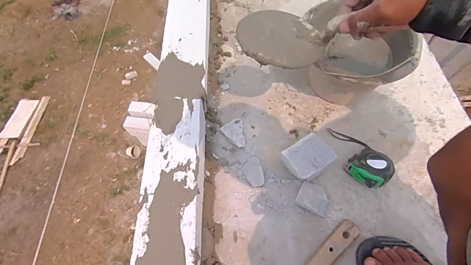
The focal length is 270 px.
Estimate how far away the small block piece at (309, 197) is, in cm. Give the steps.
Opposite edges: (295, 197), (326, 212)
Actual size ≈ 7.1 cm
Size in the image = √((326 − 295)² + (212 − 197)²) = 34 px
Distance from the camera = focal length × actual size / size in the image = 270 × 7.1 / 34 = 56.4 cm
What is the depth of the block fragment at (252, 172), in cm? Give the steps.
Opposite edges: (247, 159), (261, 186)
Actual size ≈ 6.5 cm
Size in the image = √((261 − 247)² + (186 − 159)²) = 30 px
Distance from the camera = focal length × actual size / size in the image = 270 × 6.5 / 30 = 58.5 cm
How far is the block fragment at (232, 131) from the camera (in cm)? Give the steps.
Opposite edges: (239, 118), (239, 147)
Actual size ≈ 6.9 cm
Size in the image = 147 − 118 = 29 px
Distance from the camera = focal length × actual size / size in the image = 270 × 6.9 / 29 = 64.2 cm
